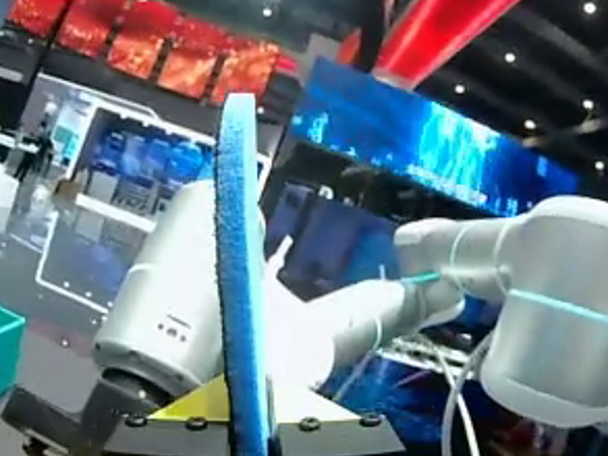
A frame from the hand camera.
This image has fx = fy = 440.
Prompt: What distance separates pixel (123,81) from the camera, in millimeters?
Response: 5364 mm

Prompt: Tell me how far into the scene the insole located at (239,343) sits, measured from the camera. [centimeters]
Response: 8.5 cm

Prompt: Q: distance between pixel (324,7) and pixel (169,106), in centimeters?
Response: 249.4 cm

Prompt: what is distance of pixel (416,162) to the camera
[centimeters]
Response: 243.8 cm

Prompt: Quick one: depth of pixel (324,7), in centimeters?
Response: 539.0 cm

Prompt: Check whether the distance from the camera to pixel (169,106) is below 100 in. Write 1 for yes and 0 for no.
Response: 0

